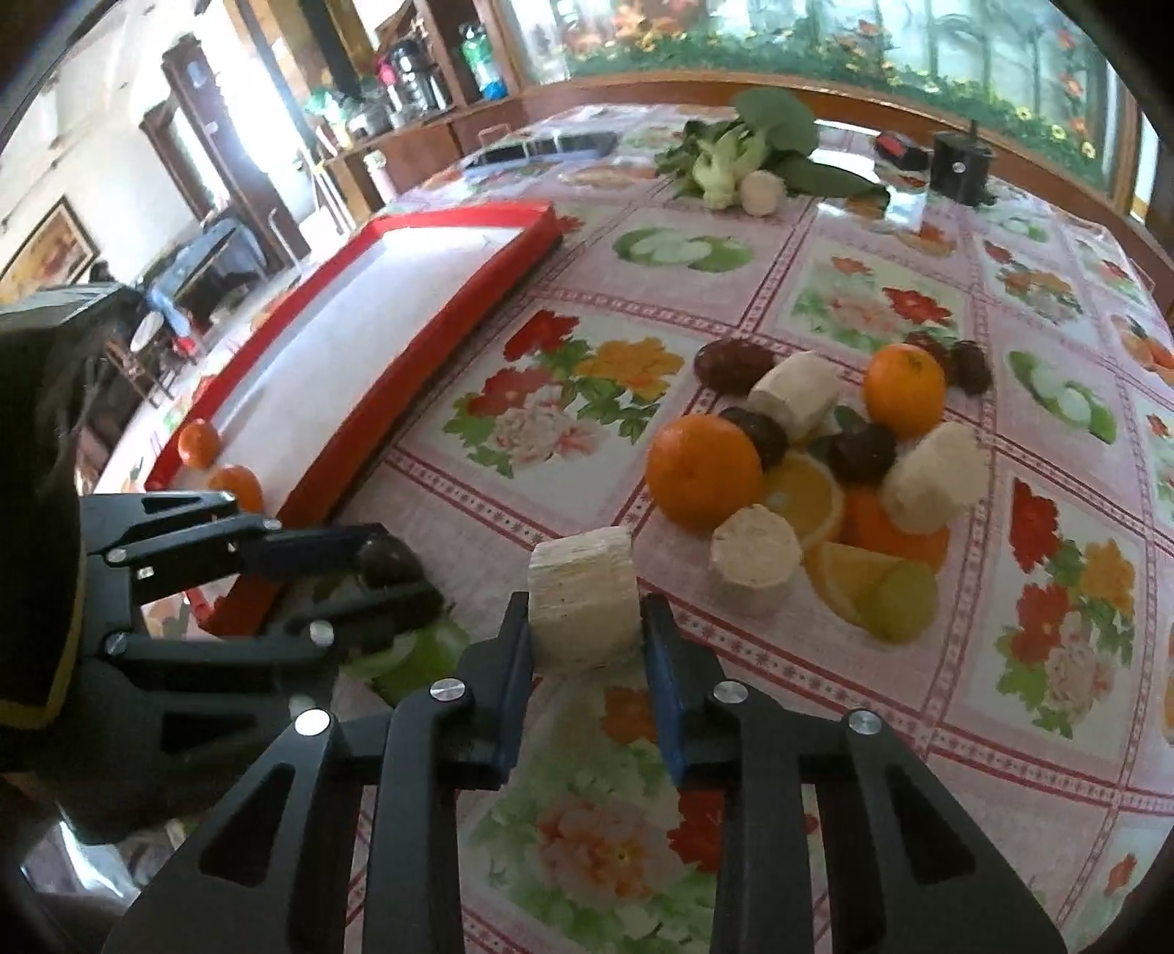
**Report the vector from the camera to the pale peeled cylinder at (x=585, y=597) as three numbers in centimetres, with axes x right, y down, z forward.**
(0.0, 2.6, 10.5)

